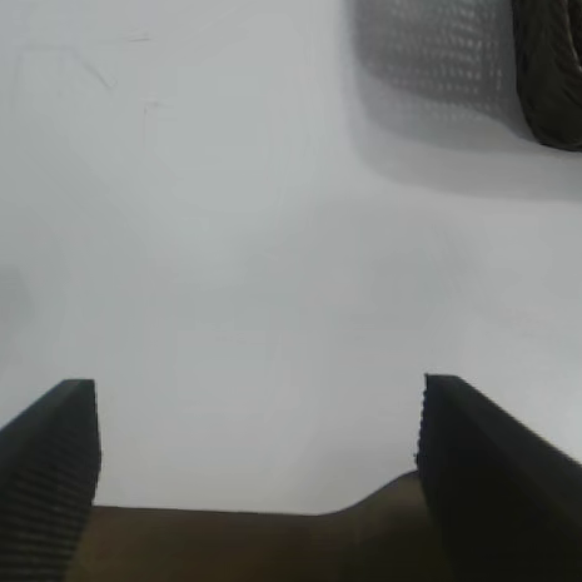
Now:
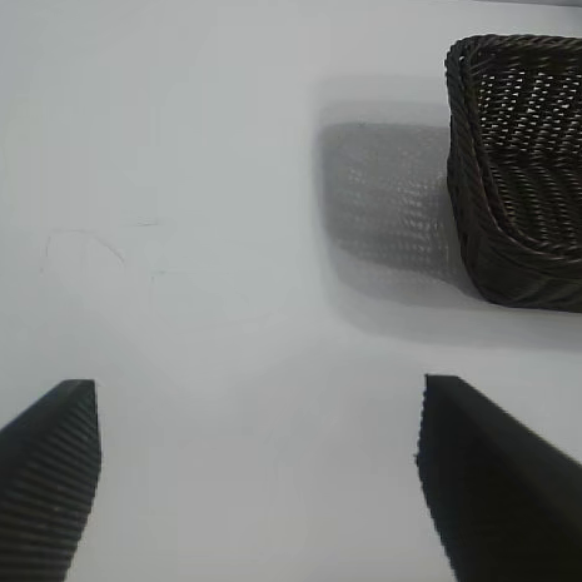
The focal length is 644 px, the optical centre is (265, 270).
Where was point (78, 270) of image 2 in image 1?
[56, 99]
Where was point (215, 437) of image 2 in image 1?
[222, 303]
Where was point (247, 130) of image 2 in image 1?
out of view
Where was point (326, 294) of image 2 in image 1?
[351, 134]
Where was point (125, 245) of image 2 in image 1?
[111, 67]
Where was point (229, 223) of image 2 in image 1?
[237, 38]
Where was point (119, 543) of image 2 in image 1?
[121, 416]
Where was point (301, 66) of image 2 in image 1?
out of view
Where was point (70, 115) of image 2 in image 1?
out of view
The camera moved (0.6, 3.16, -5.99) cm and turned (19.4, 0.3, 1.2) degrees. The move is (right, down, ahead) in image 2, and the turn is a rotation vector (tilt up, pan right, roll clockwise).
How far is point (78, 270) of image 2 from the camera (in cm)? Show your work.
Same point in image 1: (56, 99)
Lens distortion: small
Without the rotation = (56, 99) rotated by (-19.4, -0.3, -1.2) degrees = (57, 325)
Disparity in y = 325 − 270 = 55 px
Pixels from centre = 325 − 270 = 55 px
Depth = (focal length × move down − pixels from centre × move ahead) / disparity = (644 × 3.16 − 55 × (-5.99)) / 55 = (2035.04 − (-329.45)) / 55 = 2364.49 / 55 = 43.0 cm
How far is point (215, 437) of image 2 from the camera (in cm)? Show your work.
Same point in image 1: (222, 303)
Lens distortion: small
Without the rotation = (222, 303) rotated by (-19.4, -0.3, -1.2) degrees = (218, 536)
Disparity in y = 536 − 437 = 99 px
Pixels from centre = 536 − 270 = 266 px
Depth = (focal length × move down − pixels from centre × move ahead) / disparity = (644 × 3.16 − 266 × (-5.99)) / 99 = (2035.04 − (-1593.34)) / 99 = 3628.38 / 99 = 36.7 cm
